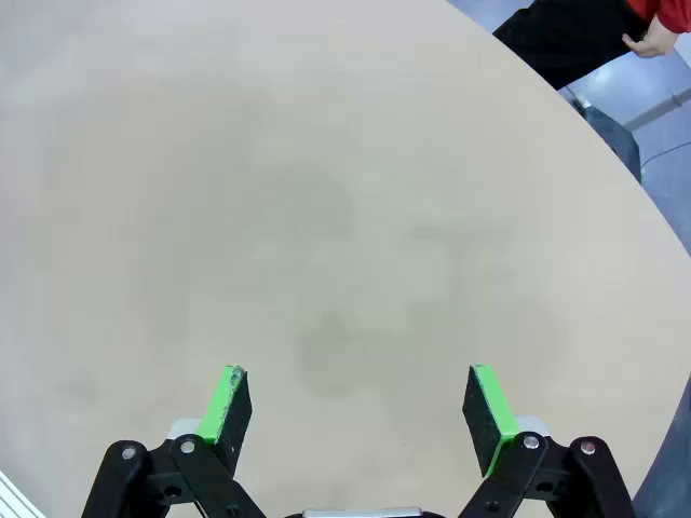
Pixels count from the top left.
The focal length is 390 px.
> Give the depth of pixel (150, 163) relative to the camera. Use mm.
about 252 mm
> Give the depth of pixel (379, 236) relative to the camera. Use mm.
about 274 mm
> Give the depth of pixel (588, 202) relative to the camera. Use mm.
about 315 mm
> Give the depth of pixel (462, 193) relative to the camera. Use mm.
about 290 mm
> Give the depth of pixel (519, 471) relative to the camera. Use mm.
about 82 mm
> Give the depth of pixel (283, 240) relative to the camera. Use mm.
about 263 mm
